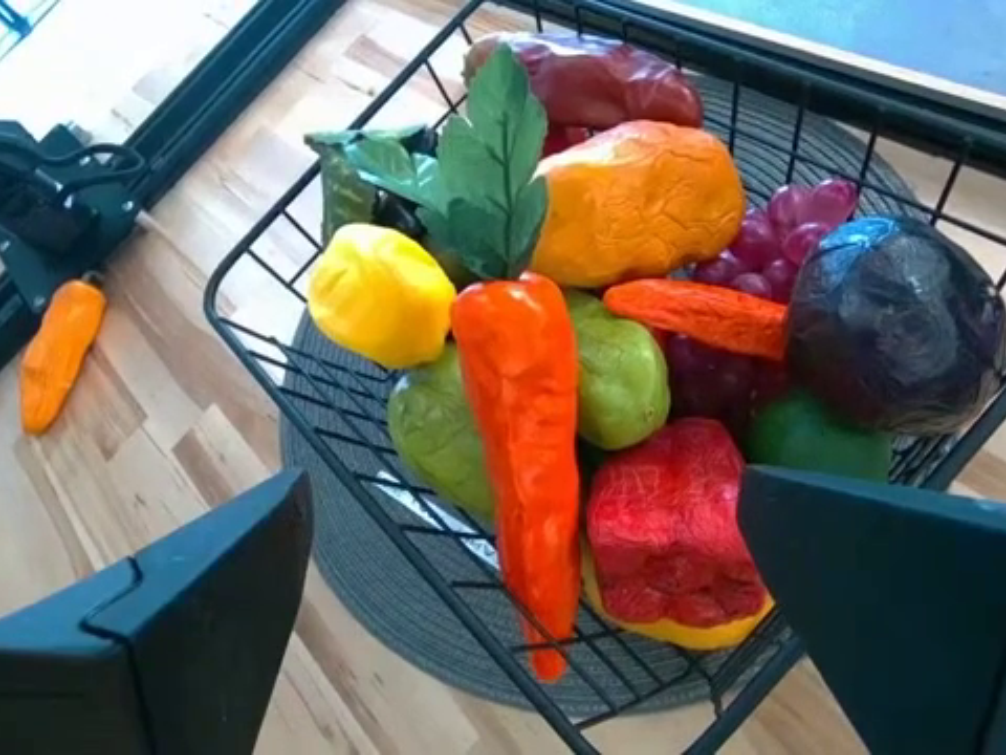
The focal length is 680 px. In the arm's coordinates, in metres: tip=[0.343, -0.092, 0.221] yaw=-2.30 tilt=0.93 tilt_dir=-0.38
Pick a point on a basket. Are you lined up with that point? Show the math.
Basket: pixel (327, 410)
Going straight down, the gripper lands at: (684, 631)
Offset right in the image ≈ -0.201 m
Offset up in the image ≈ 0.146 m
Image right, in the arm's axes = (cos(yaw), sin(yaw)) = (cos(-2.30), sin(-2.30)) = (-0.666, -0.746)
Image up, in the arm's axes = (-sin(yaw), cos(yaw)) = (0.746, -0.666)
Move = offset right × image right + offset up × image up = -0.201 × (-0.666, -0.746) + 0.146 × (0.746, -0.666) = (0.243, 0.053) m
Target = tip + move = (0.343, -0.092) + (0.243, 0.053) = (0.586, -0.039) m
Length of the move = √(0.243² + 0.053²) = 0.249 m
Lined up (within 0.02 m)? 0.249 ≥ 0.02, so no
